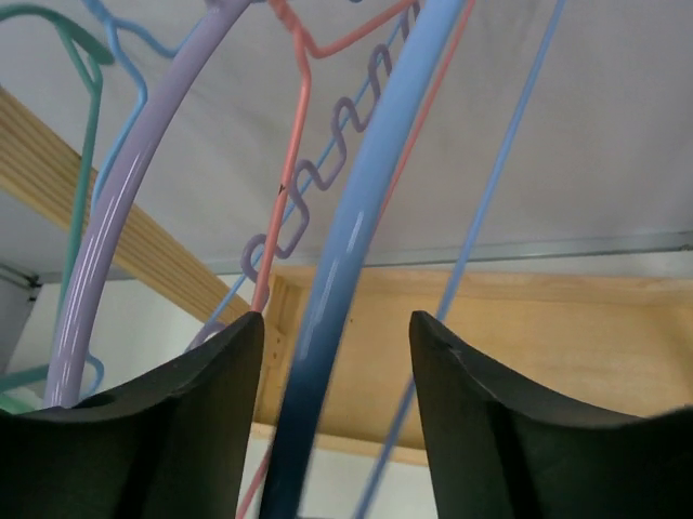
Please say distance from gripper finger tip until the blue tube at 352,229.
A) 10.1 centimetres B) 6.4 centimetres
B
